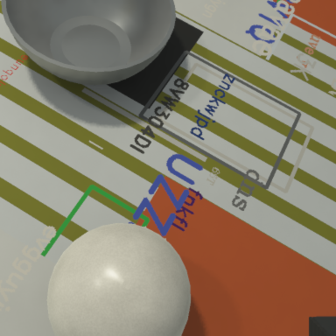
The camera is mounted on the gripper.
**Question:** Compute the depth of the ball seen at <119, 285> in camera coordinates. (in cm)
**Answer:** It's about 16.1 cm away.

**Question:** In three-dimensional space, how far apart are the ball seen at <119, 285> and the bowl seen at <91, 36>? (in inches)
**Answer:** About 8.7 in, straight-line.

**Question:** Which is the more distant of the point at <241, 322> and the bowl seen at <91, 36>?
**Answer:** Probably the bowl seen at <91, 36>.

